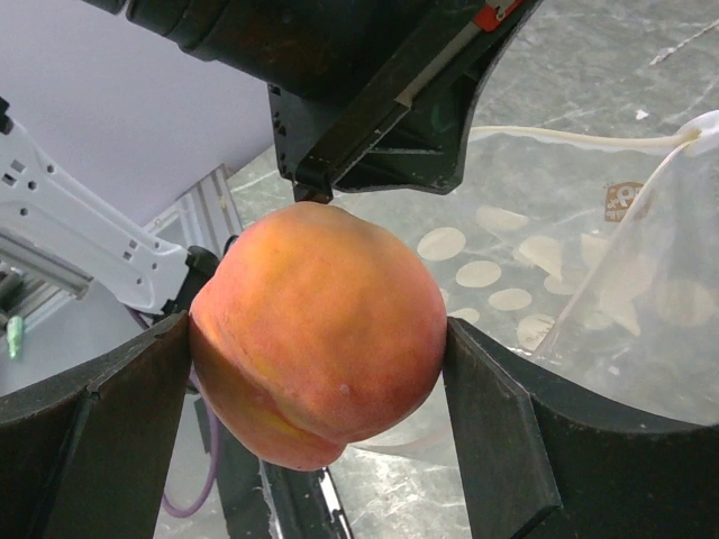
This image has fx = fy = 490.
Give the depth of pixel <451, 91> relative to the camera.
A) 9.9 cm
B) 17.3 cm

B

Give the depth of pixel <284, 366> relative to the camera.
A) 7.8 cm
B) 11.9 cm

B

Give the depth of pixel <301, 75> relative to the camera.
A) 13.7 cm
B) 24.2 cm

A

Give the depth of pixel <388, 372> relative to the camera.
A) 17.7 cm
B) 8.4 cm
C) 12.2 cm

C

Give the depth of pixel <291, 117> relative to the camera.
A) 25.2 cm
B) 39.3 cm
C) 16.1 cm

C

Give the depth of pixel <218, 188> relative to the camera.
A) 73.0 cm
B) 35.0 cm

A

